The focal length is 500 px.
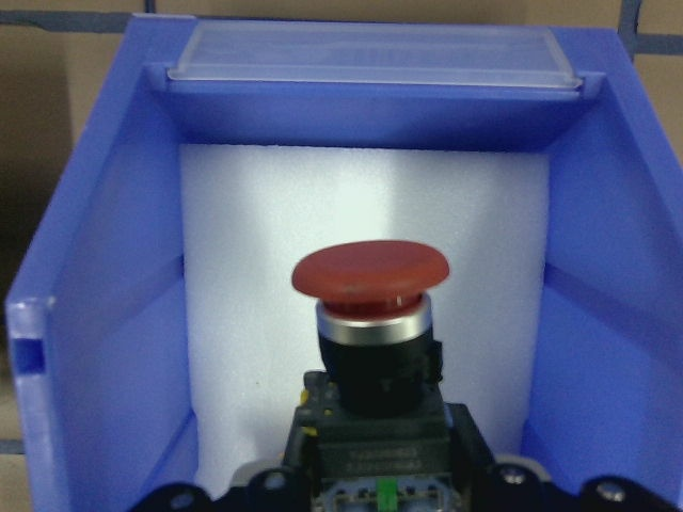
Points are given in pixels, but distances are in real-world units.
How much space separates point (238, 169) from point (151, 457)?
0.428ft

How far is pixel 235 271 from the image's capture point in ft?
0.792

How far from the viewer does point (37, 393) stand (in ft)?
0.440

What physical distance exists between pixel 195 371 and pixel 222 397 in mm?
19

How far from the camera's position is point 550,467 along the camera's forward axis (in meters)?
0.230

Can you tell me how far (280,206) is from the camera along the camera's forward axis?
23.6cm

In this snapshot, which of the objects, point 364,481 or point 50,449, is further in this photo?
point 50,449

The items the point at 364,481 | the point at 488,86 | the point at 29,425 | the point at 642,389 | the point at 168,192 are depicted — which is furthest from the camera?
the point at 168,192

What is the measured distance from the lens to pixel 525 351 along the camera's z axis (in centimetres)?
24.9

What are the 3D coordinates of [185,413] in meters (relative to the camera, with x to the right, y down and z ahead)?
(-0.079, 0.078, 0.246)

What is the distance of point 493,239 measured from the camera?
239 millimetres

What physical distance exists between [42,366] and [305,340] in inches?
5.18

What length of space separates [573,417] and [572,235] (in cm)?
7.8

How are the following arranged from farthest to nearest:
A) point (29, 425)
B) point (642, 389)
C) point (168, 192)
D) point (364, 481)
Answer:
point (168, 192), point (642, 389), point (29, 425), point (364, 481)

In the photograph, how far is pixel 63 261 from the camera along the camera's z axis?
139 millimetres

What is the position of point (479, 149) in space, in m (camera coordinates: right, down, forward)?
(0.064, -0.050, 0.233)

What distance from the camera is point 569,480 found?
0.214m

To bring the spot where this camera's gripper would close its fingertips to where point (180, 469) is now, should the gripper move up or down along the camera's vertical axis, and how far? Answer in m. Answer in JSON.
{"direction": "down", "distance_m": 0.043}

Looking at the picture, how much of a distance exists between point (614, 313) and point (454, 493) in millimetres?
111

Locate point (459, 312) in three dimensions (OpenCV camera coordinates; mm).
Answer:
(57, 28, 246)

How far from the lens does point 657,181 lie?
6.37 inches

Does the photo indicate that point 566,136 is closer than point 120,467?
No

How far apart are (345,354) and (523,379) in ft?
0.513

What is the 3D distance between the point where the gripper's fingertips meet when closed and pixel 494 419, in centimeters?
12.1

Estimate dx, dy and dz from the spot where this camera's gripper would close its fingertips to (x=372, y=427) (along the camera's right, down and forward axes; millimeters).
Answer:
(-4, -13, -31)

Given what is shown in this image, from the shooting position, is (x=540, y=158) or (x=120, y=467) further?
(x=540, y=158)

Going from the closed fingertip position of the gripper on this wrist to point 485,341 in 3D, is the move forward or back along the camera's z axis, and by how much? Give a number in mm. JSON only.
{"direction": "forward", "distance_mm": 89}
